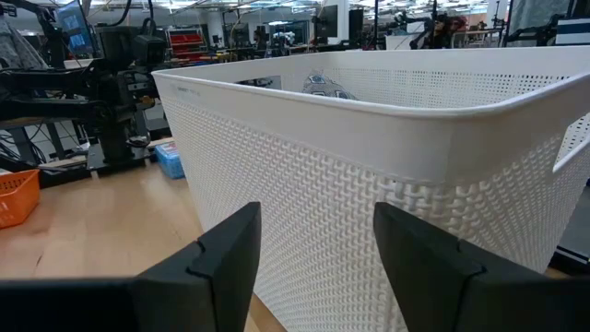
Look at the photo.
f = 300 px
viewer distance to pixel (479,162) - 98 millimetres
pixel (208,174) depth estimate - 276 millimetres
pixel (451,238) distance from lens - 76 millimetres
